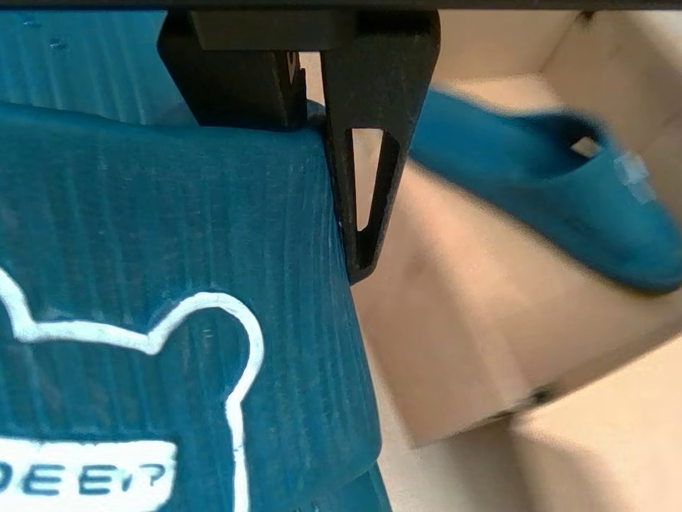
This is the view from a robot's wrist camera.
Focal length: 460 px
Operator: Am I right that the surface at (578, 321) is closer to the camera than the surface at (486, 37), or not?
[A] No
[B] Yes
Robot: B
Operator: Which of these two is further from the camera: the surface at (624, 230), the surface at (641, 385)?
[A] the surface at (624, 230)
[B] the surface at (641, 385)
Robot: A
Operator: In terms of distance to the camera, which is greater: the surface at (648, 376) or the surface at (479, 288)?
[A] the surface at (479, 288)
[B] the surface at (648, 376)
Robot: A
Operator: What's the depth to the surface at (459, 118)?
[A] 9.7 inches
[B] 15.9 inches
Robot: B
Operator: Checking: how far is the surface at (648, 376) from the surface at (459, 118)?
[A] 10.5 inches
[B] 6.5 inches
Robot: A
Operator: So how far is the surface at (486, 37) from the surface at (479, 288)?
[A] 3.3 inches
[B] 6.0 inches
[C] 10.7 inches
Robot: C
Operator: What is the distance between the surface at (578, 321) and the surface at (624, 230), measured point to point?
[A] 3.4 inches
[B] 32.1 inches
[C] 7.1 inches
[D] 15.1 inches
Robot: A
